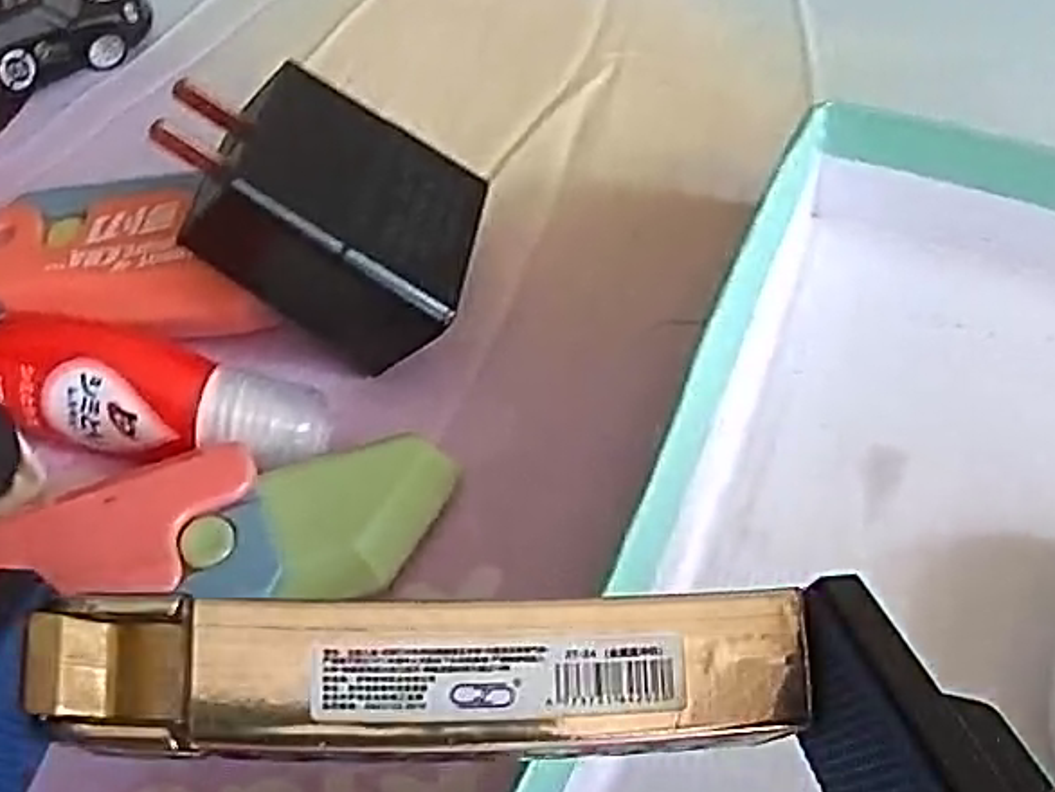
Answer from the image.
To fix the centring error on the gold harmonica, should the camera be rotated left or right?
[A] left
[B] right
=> B
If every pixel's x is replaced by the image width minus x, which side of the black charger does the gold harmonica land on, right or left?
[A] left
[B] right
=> A
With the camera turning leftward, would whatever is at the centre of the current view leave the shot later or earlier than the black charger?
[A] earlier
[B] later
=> A
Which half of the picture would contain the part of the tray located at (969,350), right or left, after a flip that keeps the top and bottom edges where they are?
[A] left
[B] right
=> A
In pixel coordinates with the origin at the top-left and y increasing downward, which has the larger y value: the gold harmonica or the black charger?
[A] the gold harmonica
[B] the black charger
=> A
